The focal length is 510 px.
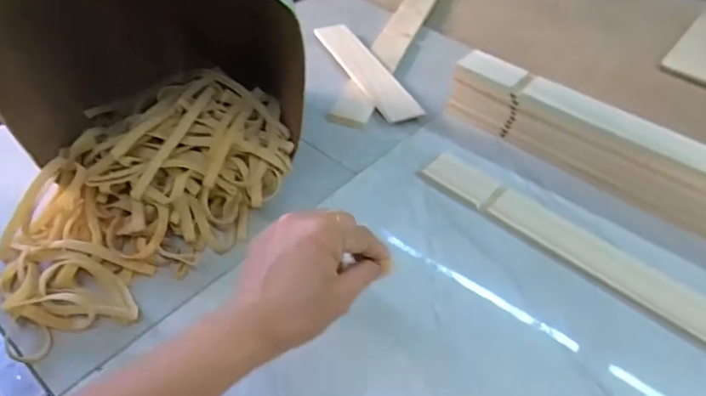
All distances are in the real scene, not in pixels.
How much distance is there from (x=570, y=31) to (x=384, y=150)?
0.566m

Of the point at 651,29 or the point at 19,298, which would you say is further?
the point at 651,29

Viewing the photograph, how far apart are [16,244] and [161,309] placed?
163 mm

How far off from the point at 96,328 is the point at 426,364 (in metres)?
0.316

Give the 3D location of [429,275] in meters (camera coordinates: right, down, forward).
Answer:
(0.082, 0.084, 0.556)

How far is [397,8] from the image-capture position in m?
1.003

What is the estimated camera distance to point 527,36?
3.315 ft

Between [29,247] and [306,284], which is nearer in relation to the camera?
[306,284]

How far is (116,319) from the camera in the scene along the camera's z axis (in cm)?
49.4

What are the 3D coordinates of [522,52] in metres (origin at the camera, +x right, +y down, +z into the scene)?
(0.323, -0.278, 0.980)

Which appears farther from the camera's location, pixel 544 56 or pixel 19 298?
pixel 544 56

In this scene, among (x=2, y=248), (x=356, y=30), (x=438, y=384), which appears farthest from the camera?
(x=356, y=30)

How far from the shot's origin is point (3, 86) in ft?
1.586

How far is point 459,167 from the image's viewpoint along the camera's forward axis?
26.43 inches

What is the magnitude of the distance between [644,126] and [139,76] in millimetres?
675

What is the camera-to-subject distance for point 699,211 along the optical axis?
1.992 ft

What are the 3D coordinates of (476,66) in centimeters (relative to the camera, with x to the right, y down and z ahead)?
(17.3, -18.4, 71.9)

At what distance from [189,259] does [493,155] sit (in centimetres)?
43.1

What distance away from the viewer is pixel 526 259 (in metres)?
0.578

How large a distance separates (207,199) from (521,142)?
43.4cm

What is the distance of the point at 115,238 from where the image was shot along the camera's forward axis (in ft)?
1.783

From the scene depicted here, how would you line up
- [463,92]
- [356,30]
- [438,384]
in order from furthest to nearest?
1. [356,30]
2. [463,92]
3. [438,384]

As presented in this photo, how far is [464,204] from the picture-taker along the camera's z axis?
2.068 feet
